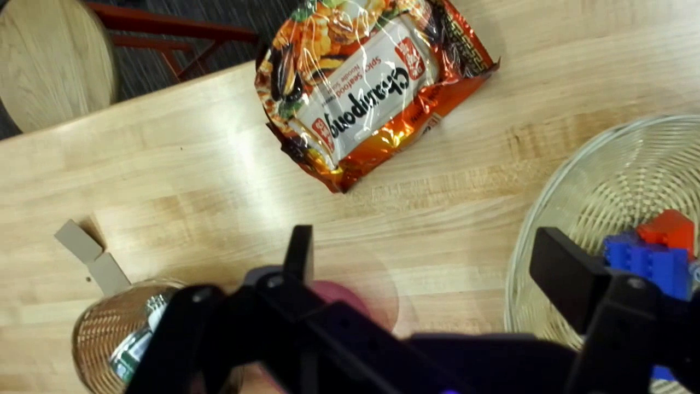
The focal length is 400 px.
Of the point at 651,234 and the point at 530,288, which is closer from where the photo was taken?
the point at 651,234

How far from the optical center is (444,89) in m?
0.28

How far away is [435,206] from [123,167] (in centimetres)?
32.9

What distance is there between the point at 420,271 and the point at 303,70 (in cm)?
19.7

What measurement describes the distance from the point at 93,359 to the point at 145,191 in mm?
194

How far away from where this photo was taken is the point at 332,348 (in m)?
0.08

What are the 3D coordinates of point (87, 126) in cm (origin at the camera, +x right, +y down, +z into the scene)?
(-28.2, -7.6, 43.1)

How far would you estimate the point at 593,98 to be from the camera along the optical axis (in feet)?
0.94

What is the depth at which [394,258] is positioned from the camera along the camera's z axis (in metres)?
0.36

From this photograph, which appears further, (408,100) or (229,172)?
(229,172)

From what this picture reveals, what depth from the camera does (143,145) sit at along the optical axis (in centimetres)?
41.6

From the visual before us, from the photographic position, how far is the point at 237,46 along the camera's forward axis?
4.562ft

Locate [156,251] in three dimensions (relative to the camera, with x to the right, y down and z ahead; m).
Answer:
(-0.217, 0.060, 0.448)

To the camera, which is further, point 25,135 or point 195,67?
point 195,67

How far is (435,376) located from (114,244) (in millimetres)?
485

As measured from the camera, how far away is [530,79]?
0.29 m

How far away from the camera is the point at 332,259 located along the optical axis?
381 millimetres
